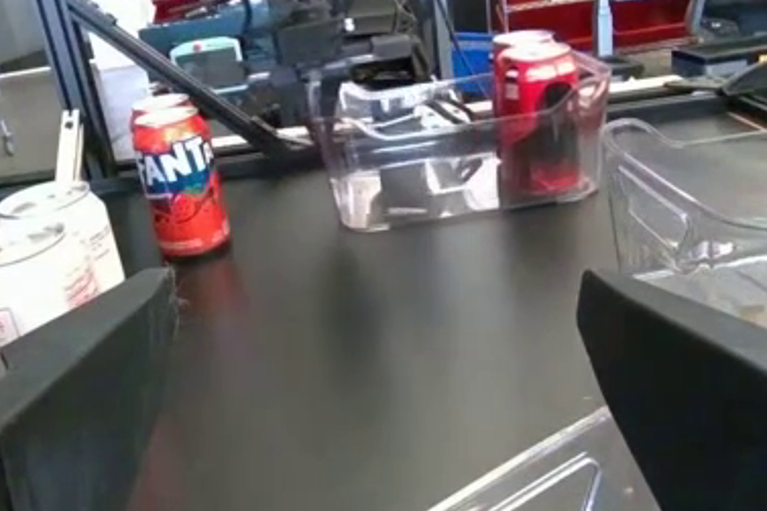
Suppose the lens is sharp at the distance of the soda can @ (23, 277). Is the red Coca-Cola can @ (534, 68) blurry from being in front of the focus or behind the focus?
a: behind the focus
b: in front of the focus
a: behind the focus
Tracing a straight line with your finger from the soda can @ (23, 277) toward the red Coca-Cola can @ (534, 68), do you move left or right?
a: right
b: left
a: right
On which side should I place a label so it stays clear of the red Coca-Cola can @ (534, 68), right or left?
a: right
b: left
b: left
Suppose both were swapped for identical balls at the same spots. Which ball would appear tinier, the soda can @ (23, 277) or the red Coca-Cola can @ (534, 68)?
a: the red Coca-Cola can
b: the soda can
a: the red Coca-Cola can
